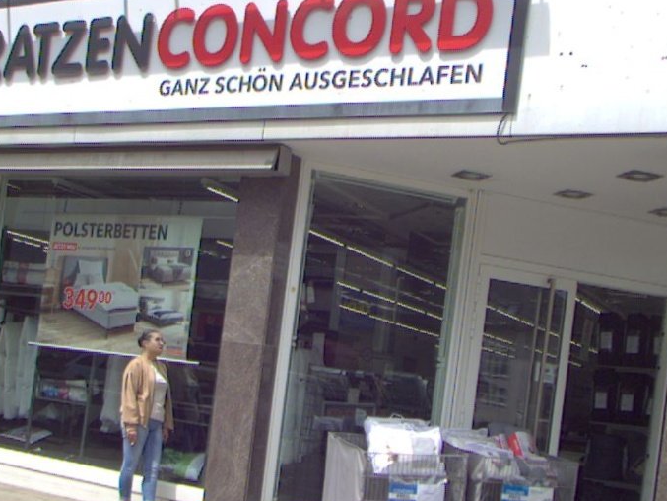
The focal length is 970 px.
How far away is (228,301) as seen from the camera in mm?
8740

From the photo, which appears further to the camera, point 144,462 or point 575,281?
point 575,281

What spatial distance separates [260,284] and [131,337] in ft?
5.14

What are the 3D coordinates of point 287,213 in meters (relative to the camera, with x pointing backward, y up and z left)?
(-7.49, 0.26, 0.36)

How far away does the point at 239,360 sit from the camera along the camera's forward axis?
7.32 m

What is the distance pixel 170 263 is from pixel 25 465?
87.8 inches

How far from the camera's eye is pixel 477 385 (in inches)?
313

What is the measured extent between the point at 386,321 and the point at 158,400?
14625 millimetres

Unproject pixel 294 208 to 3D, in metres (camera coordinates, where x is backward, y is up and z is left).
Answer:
(-7.56, 0.30, 0.32)

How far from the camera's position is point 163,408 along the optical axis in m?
7.63

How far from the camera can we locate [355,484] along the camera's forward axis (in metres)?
6.87

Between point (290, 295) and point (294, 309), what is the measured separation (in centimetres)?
10

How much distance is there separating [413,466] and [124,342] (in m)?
2.89

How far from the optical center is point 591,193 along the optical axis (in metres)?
7.69

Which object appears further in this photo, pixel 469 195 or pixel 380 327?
pixel 380 327

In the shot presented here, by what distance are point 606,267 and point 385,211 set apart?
7.07 ft

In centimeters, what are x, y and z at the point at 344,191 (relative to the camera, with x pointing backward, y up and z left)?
(-897, 49, -8)

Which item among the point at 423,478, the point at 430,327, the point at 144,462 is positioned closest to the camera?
the point at 423,478

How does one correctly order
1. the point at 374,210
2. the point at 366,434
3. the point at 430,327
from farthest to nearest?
the point at 430,327 → the point at 374,210 → the point at 366,434

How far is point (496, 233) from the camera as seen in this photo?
8137mm

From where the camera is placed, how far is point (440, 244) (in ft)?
36.9

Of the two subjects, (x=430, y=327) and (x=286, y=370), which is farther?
(x=430, y=327)

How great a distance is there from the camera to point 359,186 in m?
7.90
